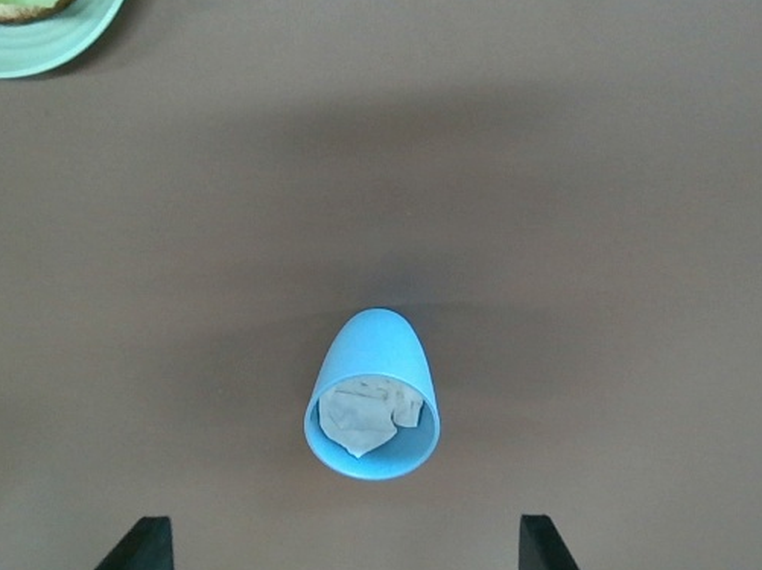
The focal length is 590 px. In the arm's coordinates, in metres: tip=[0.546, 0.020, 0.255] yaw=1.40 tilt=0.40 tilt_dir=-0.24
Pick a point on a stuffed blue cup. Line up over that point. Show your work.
Stuffed blue cup: pixel (373, 400)
Where the gripper would land: (378, 218)
Error right in the image: about -0.002 m
Error up in the image: about -0.092 m
Image right, in the arm's axes = (cos(yaw), sin(yaw)) = (cos(1.40), sin(1.40)) = (0.170, 0.985)
Image up, in the arm's axes = (-sin(yaw), cos(yaw)) = (-0.985, 0.170)
Move = error right * image right + error up * image up = -0.002 * (0.170, 0.985) + (-0.092) * (-0.985, 0.170) = (0.090, -0.018) m
Goal = tip + move = (0.546, 0.020) + (0.090, -0.018) = (0.636, 0.002) m
Distance to move = sqrt(0.090^2 + (-0.018)^2) = 0.092 m
Lined up before the move (within 0.02 m)? 0.092 >= 0.02, so no
